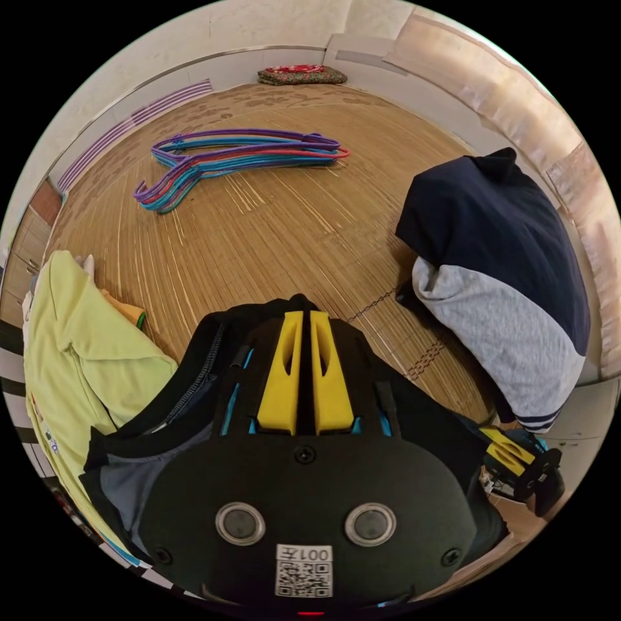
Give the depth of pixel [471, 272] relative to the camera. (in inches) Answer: 5 inches
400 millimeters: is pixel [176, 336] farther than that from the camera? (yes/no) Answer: no
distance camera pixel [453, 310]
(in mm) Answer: 135 millimeters
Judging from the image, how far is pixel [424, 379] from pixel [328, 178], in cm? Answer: 32 centimeters
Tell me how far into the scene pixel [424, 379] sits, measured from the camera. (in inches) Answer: 7 inches
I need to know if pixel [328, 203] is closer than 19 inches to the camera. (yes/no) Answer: yes
